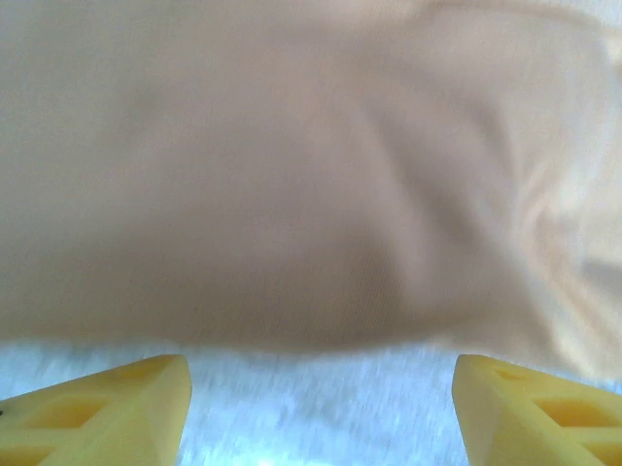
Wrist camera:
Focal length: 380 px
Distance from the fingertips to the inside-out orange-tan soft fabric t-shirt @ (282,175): 0.056 m.
